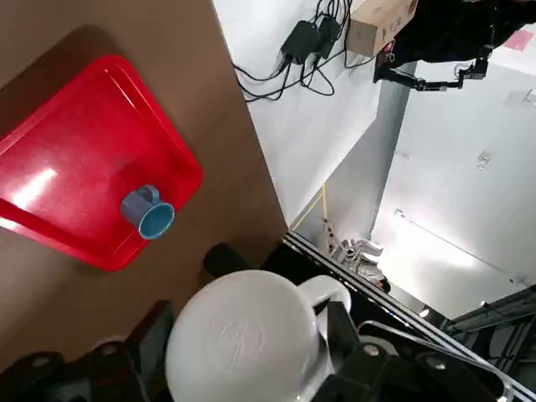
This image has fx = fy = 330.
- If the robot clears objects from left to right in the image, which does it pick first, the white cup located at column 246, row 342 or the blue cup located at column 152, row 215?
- The blue cup.
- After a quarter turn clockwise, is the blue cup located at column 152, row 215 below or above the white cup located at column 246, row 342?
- Above.
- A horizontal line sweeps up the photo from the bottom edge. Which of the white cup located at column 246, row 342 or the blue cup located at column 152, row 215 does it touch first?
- The white cup.
